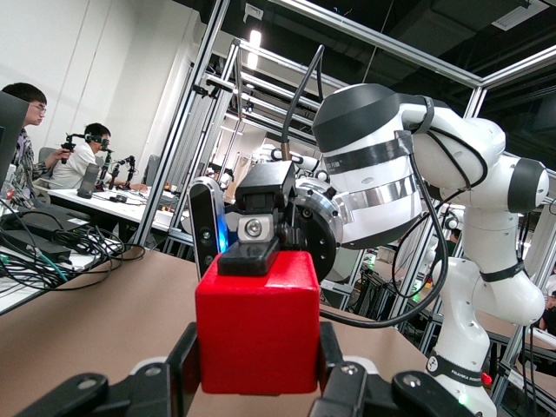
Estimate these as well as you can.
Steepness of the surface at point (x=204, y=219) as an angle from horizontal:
87°
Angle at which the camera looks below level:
2°
